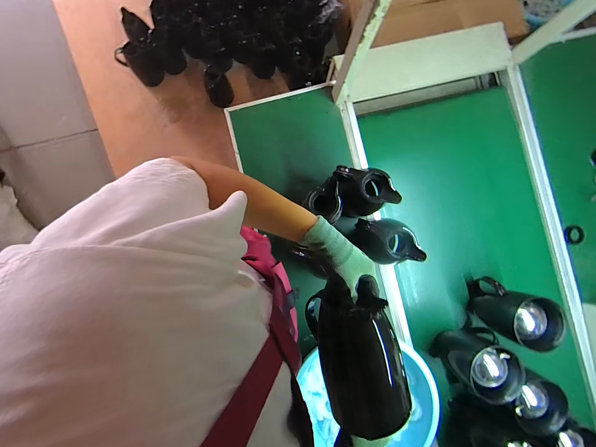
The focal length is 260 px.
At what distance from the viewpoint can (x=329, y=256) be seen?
37.5 cm

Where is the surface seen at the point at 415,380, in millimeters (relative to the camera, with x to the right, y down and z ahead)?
(307, 411, 689)

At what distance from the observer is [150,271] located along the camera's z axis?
0.496 ft

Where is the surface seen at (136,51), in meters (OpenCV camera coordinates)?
(-0.748, -0.801, 1.219)

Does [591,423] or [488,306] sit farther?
[591,423]

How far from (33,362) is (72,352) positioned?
12 mm

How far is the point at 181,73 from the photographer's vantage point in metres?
1.37

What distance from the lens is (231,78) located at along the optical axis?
55.30 inches

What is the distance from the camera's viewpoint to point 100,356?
122mm

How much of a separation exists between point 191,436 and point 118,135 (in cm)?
159.3

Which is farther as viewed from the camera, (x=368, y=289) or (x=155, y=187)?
(x=368, y=289)

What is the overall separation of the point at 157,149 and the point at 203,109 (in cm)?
32.7

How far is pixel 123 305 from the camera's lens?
0.14m

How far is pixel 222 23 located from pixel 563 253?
1.65 m

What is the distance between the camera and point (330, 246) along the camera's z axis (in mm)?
368

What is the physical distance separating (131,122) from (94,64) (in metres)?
0.33

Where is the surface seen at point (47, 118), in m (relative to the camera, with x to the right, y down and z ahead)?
(-1.445, -0.606, 1.517)

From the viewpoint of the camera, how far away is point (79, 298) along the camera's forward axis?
0.12 m

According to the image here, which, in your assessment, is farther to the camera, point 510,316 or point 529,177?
point 529,177

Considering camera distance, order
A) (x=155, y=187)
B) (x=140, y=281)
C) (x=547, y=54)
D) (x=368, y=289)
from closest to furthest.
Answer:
(x=140, y=281) → (x=155, y=187) → (x=368, y=289) → (x=547, y=54)

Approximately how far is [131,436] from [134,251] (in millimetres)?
90

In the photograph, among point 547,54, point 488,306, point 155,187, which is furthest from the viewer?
point 547,54

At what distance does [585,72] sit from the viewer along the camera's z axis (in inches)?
37.18
